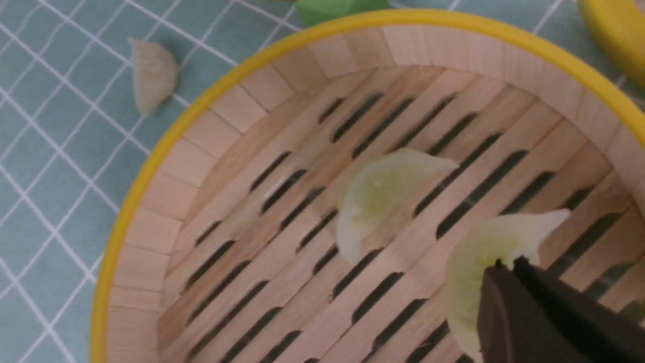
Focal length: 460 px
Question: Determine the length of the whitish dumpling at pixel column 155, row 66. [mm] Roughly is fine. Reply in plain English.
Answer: My estimate is 43 millimetres.

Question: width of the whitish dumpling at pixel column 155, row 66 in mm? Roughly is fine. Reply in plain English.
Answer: About 28 millimetres.

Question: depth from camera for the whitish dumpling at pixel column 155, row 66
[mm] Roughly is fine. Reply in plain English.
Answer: Approximately 305 millimetres.

